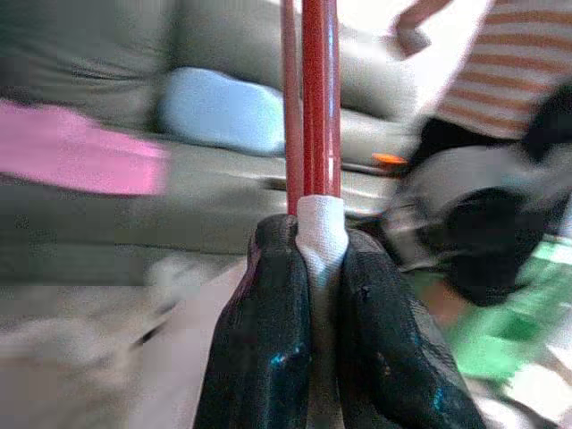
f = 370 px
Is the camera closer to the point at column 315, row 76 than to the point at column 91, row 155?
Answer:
Yep.
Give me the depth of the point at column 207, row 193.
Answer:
About 1.007 m.
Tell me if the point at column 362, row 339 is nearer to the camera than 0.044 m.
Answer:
Nope.
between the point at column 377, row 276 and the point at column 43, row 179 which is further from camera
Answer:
The point at column 43, row 179.
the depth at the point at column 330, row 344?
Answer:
About 0.073 m.
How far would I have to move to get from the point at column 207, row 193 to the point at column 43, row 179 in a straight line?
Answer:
About 0.389 m.
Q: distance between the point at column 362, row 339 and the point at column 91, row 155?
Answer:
About 1.073 m.
